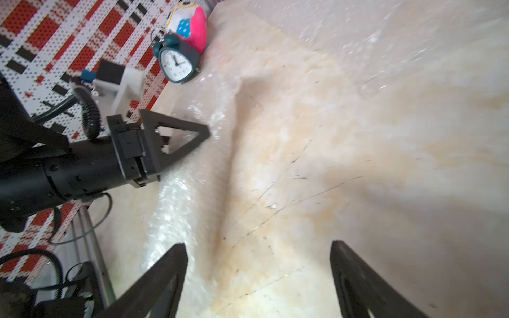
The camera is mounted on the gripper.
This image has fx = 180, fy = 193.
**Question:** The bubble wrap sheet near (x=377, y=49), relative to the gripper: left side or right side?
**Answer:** Right.

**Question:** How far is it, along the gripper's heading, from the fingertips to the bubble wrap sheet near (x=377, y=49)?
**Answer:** 199 mm.

